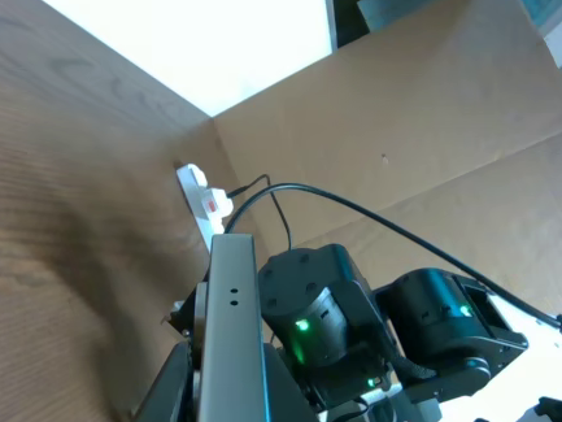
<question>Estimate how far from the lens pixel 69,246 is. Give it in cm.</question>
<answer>Around 36.6 cm.</answer>
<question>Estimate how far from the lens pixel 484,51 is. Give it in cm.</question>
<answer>Around 100.1 cm.</answer>
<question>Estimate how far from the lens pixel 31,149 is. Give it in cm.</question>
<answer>Around 36.9 cm.</answer>
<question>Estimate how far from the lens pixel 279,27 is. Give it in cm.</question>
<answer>Around 85.2 cm.</answer>
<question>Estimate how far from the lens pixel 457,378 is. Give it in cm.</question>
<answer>Around 26.4 cm.</answer>
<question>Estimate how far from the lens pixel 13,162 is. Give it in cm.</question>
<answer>Around 33.8 cm.</answer>
